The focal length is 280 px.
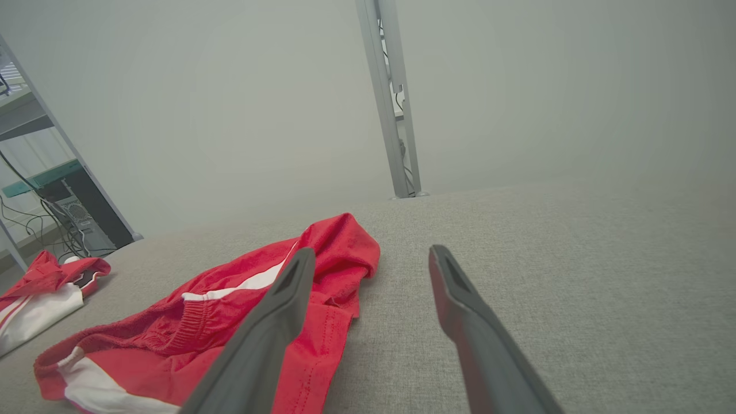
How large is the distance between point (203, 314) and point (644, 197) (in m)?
0.45

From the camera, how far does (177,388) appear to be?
0.17 m

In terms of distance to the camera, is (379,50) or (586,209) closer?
(586,209)

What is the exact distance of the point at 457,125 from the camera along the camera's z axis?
613mm

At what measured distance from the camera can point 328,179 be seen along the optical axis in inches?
28.78

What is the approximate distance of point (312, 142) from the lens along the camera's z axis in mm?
690

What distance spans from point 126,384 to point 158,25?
2.498 ft

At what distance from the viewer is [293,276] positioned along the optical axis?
0.09 meters

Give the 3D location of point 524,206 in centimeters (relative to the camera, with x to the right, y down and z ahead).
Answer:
(18.6, -2.7, 33.2)

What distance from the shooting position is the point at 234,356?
61 millimetres

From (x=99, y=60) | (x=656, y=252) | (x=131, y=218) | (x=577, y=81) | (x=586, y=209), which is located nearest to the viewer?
(x=656, y=252)

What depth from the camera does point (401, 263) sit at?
0.934 ft

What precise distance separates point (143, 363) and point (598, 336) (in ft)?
1.06

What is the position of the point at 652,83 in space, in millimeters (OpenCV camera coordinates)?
(535, -273, 501)

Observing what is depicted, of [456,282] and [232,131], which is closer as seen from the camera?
[456,282]

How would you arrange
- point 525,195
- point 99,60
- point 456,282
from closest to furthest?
point 456,282, point 525,195, point 99,60

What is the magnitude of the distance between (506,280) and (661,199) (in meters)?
0.22

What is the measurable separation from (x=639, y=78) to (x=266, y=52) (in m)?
0.74

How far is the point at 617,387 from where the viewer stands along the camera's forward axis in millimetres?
153

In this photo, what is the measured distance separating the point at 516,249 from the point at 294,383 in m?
0.22

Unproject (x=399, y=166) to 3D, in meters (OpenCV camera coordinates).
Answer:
(0.077, -0.153, 0.685)

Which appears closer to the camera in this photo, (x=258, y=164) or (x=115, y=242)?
(x=258, y=164)

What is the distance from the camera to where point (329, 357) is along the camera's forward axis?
16.5 cm
